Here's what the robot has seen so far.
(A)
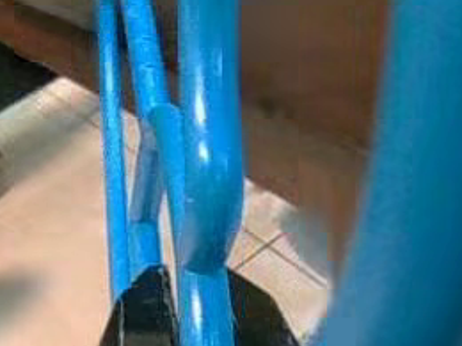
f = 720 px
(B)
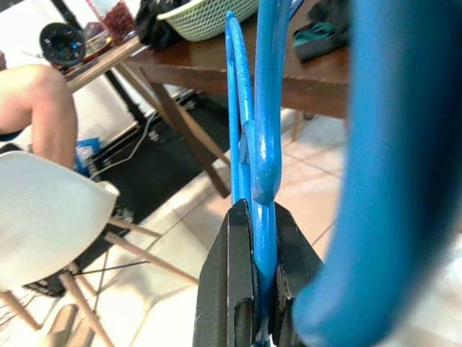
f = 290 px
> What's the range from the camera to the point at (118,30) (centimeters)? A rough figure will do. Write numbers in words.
one hundred seventeen centimetres
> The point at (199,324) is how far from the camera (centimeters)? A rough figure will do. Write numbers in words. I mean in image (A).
eight centimetres
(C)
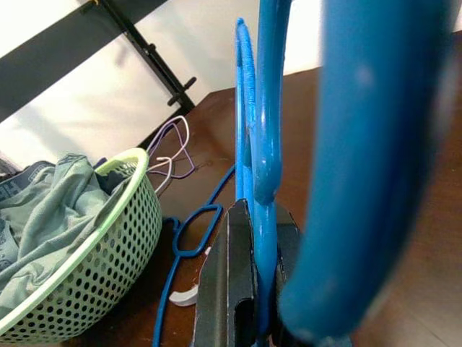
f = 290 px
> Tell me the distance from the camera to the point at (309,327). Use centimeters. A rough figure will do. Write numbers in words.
seven centimetres
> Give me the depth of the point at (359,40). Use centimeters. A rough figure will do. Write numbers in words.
seven centimetres
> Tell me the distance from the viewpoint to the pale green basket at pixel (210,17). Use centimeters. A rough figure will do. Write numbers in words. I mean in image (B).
sixty-four centimetres
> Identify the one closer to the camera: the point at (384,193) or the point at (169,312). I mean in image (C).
the point at (384,193)
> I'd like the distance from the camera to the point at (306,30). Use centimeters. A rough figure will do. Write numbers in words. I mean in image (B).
forty-three centimetres
